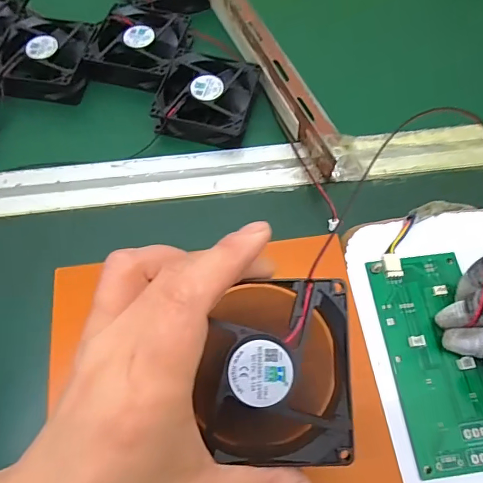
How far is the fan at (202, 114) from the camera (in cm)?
36.5
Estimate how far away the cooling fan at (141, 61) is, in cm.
39.0
